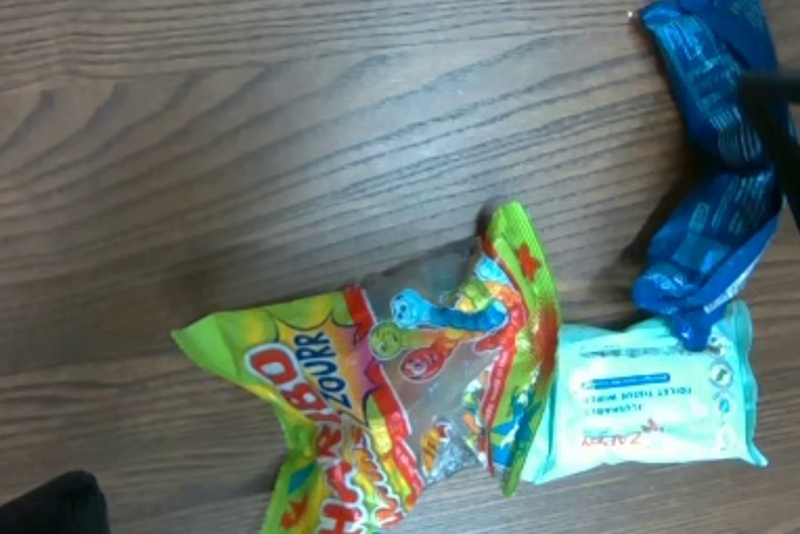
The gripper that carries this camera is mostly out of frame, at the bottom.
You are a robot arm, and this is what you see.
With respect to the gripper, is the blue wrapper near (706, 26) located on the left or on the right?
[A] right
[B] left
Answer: A
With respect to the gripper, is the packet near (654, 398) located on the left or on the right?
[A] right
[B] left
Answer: A
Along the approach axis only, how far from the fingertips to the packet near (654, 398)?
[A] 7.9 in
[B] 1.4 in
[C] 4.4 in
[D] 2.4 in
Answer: A
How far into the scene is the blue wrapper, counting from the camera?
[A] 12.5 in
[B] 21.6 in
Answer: A
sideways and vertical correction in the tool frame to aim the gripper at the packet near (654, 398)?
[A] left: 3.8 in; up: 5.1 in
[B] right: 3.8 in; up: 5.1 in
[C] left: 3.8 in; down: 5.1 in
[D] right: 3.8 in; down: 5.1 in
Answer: D
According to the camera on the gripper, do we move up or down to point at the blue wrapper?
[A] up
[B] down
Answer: A
